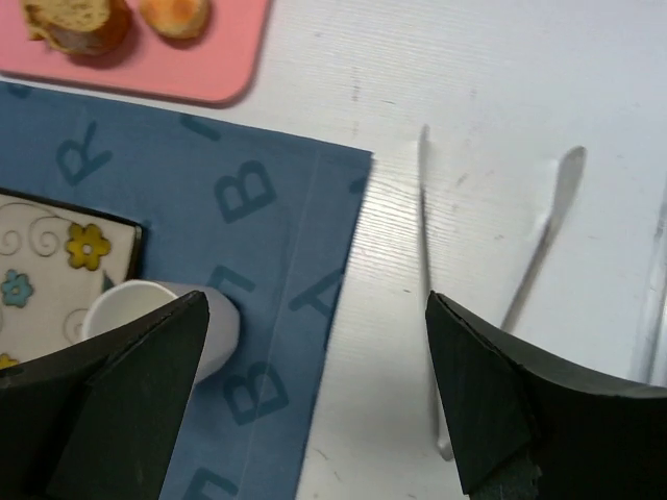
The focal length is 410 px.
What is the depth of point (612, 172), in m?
0.346
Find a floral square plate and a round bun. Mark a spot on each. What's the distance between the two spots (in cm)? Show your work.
Floral square plate: pixel (64, 252), depth ≈ 39.2 cm
Round bun: pixel (172, 18), depth ≈ 37.3 cm
Difference in the image plane ≈ 24.4 cm
Depth difference = 39.2 - 37.3 = 1.9 cm
Distance = √(difference in the image plane² + depth difference²) = √(24.4² + 1.9²) = 24.5 cm
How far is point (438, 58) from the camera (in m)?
0.372
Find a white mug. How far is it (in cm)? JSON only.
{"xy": [132, 299], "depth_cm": 27.7}
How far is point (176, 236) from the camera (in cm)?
38.7
